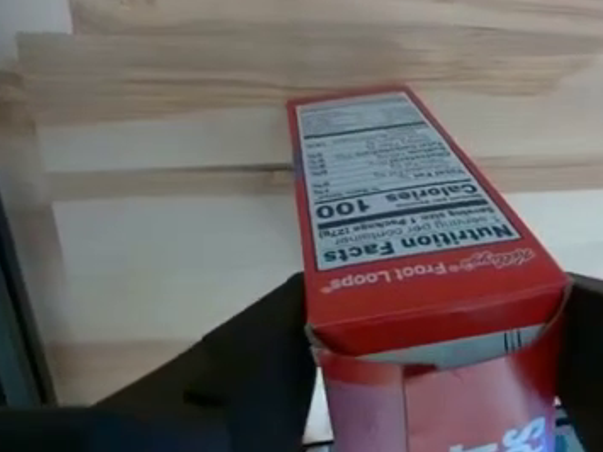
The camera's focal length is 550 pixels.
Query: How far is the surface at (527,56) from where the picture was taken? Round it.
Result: 8 inches
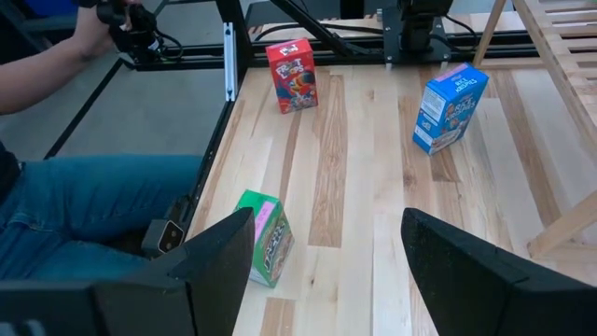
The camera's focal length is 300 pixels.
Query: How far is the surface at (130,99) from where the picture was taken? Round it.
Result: 83 inches
